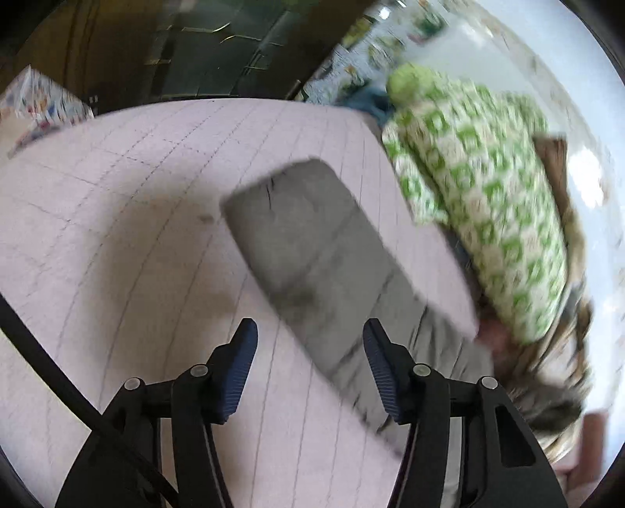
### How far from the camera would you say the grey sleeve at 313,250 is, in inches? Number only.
7

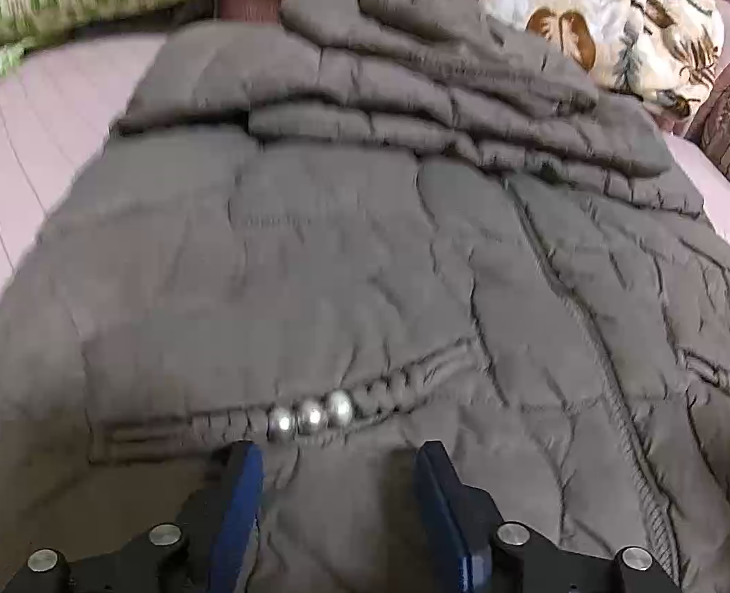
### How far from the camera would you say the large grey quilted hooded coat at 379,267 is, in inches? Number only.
7

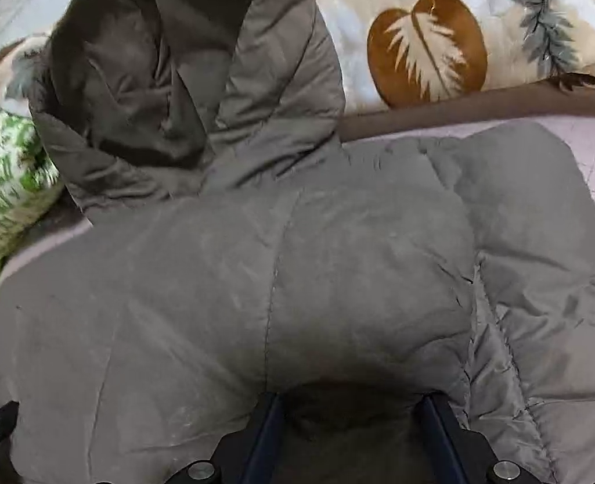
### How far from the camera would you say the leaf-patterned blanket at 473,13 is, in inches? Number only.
10

